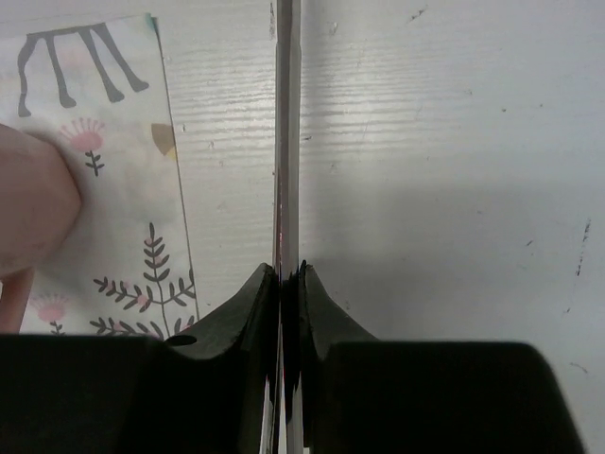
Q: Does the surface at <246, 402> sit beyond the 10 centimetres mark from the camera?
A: No
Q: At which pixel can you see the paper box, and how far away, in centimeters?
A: No paper box in view, so I can't say.
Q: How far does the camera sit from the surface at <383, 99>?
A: 16.5 centimetres from the camera.
